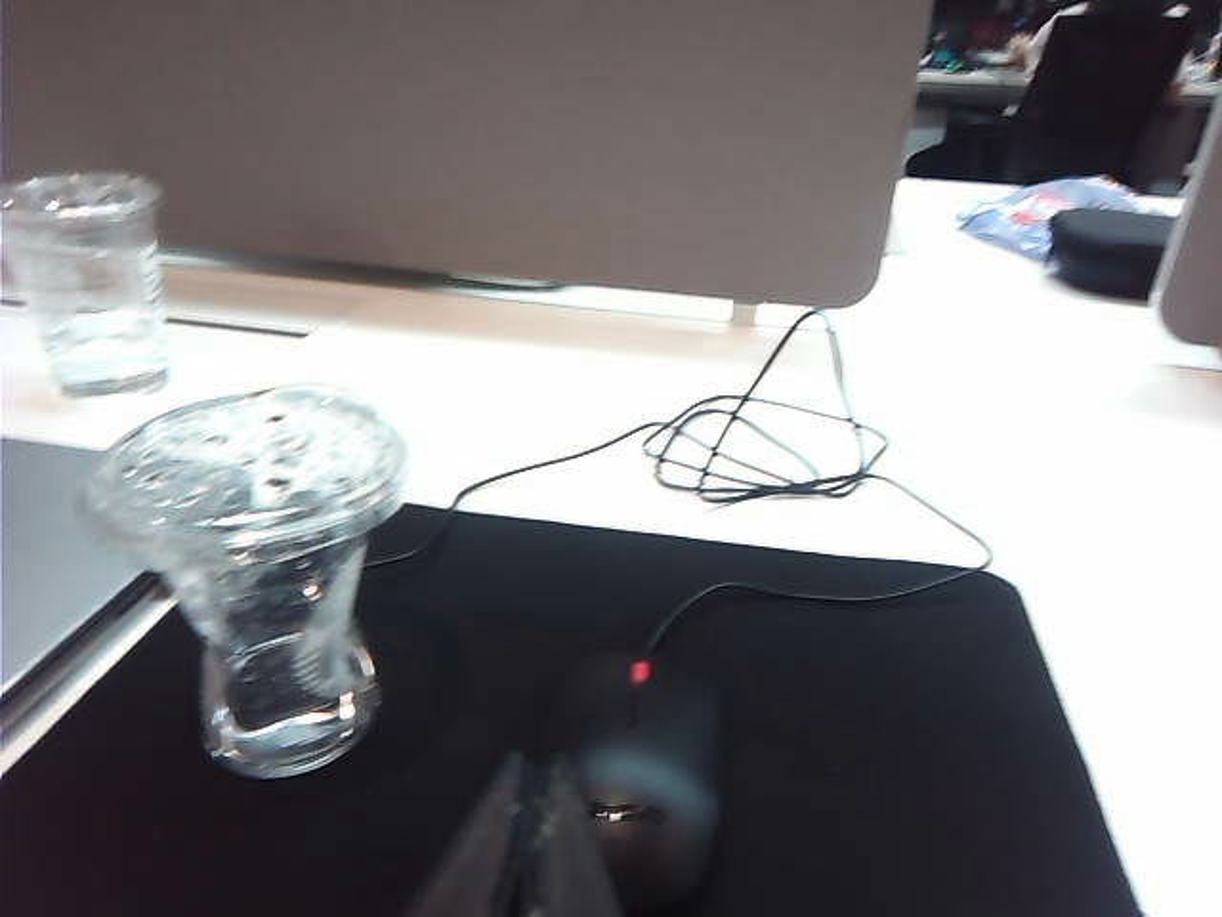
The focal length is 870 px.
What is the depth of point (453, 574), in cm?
39.2
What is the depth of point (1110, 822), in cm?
28.8
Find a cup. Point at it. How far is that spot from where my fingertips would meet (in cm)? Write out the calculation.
Where the fingertips would meet: pixel (540, 794), depth ≈ 9.6 cm
Cup: pixel (79, 237), depth ≈ 49.3 cm
Ahead = object depth − fingertip depth = 49.3 − 9.6 = 39.7 cm
Right of the fingertips ≈ -29.8 cm
Down from the fingertips ≈ -16.0 cm
Distance = √(ahead² + right² + down²) = √(39.7² + (-29.8)² + (-16.0)²) = 52.2 cm
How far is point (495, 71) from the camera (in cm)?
65.1
